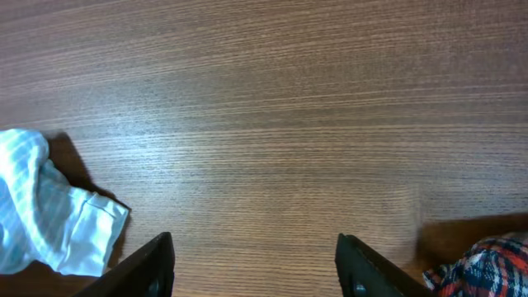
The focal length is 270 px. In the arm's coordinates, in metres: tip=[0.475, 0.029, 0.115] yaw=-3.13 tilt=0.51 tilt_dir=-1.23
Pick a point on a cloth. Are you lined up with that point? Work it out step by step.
Cloth: at (61, 222)
Spot straight below the gripper: (289, 198)
Offset right in the image ≈ -0.194 m
Offset up in the image ≈ -0.024 m
Image right, in the arm's axes = (cos(yaw), sin(yaw)) = (cos(-3.13), sin(-3.13)) = (-1.000, -0.012)
Image up, in the arm's axes = (-sin(yaw), cos(yaw)) = (0.012, -1.000)
Move = offset right × image right + offset up × image up = -0.194 × (-1.000, -0.012) + (-0.024) × (0.012, -1.000) = (0.194, 0.026) m
Goal = tip + move = (0.475, 0.029) + (0.194, 0.026) = (0.669, 0.055) m
Distance to move = √(0.194² + 0.026²) = 0.196 m
Lined up (within 0.02 m)? 0.196 ≥ 0.02, so no
